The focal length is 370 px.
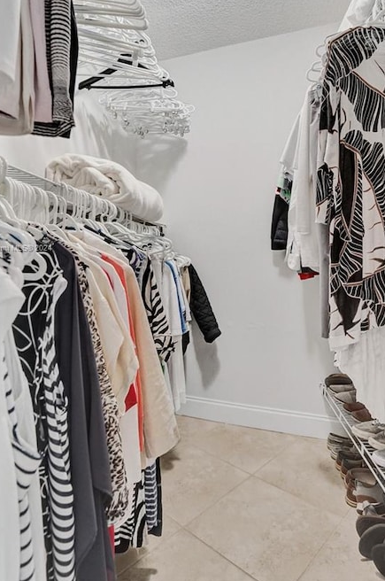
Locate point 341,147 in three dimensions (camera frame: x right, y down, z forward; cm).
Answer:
(50, -48, 116)

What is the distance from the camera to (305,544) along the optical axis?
4.74 feet

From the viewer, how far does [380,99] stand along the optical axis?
1.08 meters

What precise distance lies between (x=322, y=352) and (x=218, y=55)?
1.95 m

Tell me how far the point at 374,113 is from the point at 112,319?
3.34ft

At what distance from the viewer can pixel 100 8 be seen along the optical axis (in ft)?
3.05

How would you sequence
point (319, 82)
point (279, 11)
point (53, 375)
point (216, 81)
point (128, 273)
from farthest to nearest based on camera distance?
1. point (216, 81)
2. point (279, 11)
3. point (319, 82)
4. point (128, 273)
5. point (53, 375)

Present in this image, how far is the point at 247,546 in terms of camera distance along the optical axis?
146 centimetres

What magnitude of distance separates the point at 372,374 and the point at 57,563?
107 cm

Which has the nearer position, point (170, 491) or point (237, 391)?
point (170, 491)

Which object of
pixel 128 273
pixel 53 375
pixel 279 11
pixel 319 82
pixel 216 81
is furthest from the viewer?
pixel 216 81

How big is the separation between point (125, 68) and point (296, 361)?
1.82m

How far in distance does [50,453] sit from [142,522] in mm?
727

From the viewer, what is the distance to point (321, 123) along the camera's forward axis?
48.3 inches

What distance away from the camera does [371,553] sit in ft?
4.32

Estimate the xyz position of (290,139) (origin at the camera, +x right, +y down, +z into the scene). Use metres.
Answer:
(0.51, -0.78, 1.79)

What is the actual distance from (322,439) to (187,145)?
1.99 meters

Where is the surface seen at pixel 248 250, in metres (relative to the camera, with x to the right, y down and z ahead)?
(0.36, -0.26, 2.29)

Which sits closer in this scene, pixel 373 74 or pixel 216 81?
pixel 373 74

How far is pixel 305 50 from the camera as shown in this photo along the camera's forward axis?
1.96m

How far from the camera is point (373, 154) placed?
1.10 meters

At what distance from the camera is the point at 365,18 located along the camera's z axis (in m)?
1.24

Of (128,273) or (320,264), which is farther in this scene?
(320,264)
